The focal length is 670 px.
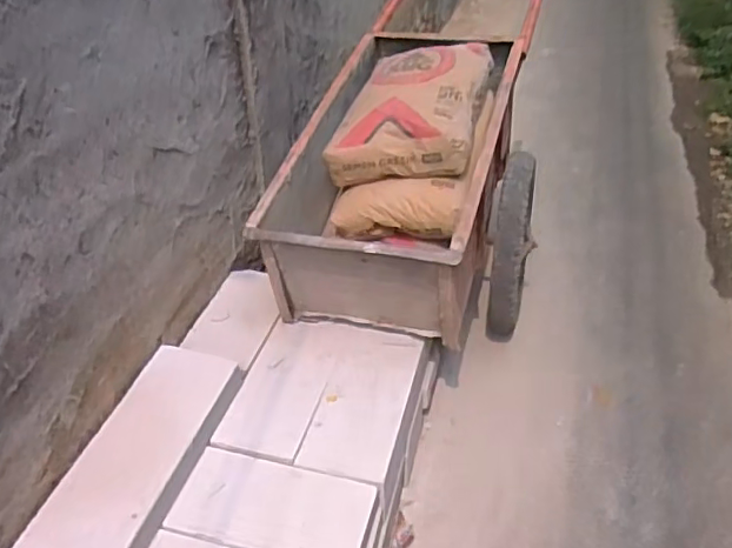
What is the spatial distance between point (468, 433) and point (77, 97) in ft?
4.07

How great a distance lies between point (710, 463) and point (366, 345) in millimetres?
942

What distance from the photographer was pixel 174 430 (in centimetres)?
134.2

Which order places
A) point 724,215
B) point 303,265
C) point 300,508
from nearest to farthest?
point 300,508
point 303,265
point 724,215

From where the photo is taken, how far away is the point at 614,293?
2.21 metres

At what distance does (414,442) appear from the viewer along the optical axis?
5.611 feet

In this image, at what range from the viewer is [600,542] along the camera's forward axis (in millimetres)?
1528

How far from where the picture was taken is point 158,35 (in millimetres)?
1345

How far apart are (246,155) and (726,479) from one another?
149.8 cm

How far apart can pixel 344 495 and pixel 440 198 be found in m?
0.72

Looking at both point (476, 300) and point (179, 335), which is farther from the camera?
point (476, 300)

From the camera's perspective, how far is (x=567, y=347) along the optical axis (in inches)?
78.91

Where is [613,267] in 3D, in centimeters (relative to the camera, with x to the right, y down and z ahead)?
(84.1, -2.2, 226.0)

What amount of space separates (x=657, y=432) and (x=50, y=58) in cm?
161.1

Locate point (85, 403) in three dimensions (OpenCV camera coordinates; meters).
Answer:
(-0.558, 0.258, 1.323)

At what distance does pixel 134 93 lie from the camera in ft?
4.27

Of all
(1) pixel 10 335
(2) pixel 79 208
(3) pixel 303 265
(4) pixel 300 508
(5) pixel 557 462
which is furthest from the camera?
(5) pixel 557 462

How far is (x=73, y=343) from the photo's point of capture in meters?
1.25

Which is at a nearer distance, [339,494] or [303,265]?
[339,494]

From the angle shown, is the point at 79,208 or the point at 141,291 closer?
the point at 79,208

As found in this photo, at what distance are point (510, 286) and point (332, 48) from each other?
1.11 metres

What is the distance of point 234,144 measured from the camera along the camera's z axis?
1.75 metres

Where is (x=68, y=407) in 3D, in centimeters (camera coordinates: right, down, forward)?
(-56.8, 25.5, 127.3)
